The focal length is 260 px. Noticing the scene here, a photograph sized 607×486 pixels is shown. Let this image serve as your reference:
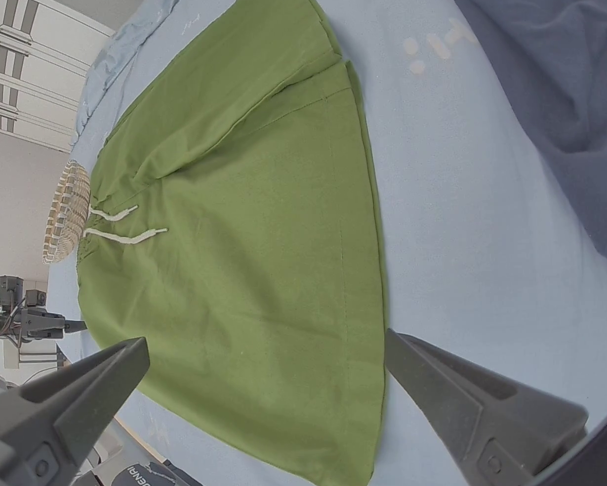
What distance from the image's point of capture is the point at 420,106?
13.5 centimetres

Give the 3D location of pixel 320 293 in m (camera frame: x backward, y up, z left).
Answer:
(-0.152, -0.030, -0.010)

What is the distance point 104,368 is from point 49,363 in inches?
151.98

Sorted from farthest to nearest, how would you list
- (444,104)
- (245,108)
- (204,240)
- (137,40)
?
(137,40)
(204,240)
(245,108)
(444,104)

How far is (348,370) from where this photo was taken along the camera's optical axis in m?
0.138

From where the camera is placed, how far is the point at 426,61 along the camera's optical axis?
132 mm

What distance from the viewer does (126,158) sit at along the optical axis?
9.92 inches

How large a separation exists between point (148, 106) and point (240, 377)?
0.311 m

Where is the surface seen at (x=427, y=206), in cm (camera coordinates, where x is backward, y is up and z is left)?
(-13.0, 1.8, -6.6)

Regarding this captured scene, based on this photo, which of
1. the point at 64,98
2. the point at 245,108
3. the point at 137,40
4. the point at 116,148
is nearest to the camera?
the point at 245,108

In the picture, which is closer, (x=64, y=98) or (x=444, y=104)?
(x=444, y=104)

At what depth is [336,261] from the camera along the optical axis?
0.494 ft

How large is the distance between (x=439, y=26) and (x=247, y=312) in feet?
0.774

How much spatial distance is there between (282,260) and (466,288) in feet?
0.352

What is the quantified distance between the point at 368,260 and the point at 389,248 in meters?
0.013

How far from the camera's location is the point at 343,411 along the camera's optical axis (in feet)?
0.440

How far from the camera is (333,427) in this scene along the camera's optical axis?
13.5 centimetres

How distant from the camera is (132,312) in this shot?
23.9 centimetres

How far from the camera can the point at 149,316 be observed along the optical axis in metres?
0.227

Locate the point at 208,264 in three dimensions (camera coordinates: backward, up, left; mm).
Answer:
(-200, -19, 77)

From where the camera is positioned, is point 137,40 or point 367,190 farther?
point 137,40

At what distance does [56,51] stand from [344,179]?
1.789 meters

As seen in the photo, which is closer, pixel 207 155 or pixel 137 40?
pixel 207 155
